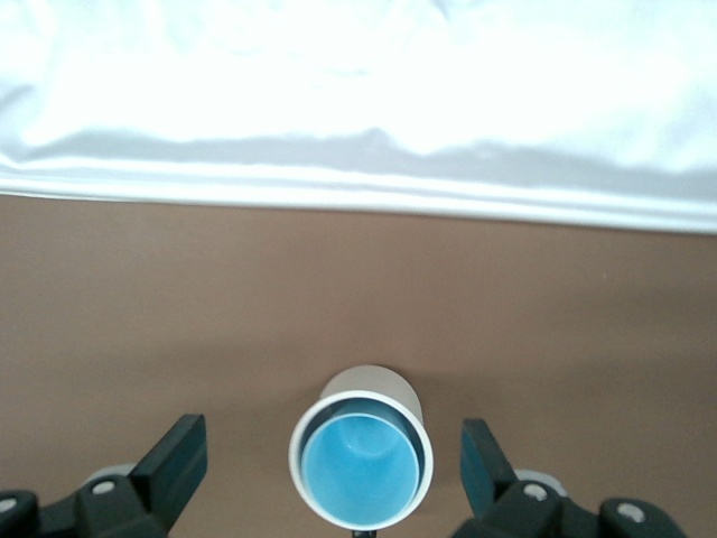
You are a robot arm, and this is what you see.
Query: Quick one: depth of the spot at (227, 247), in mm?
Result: 357 mm
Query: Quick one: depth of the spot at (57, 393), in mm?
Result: 381 mm
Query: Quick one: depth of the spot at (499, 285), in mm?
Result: 335 mm
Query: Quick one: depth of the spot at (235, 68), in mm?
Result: 347 mm
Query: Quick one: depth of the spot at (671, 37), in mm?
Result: 312 mm
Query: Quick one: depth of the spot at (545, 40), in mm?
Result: 321 mm
